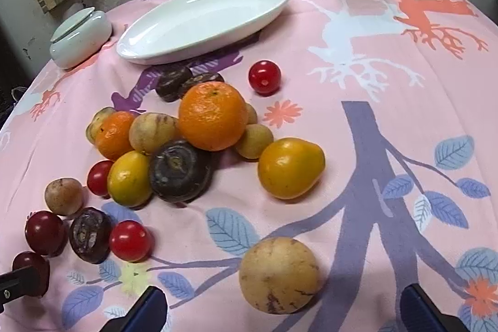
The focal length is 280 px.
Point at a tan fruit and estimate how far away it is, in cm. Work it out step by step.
Position in the image: (279, 275)
Edge pixels: (238, 275), (322, 275)
Span in pixels = 322 − 238 = 84 px
True span ≈ 4.3 cm
Distance = focal length × true span / span in pixels = 280 × 4.3 / 84 = 14.3 cm
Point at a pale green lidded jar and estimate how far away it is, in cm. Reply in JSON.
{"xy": [80, 33], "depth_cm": 33.0}
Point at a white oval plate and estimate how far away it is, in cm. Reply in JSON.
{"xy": [204, 18], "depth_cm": 34.1}
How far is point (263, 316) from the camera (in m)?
0.152
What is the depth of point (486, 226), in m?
0.156
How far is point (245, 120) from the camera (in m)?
0.174
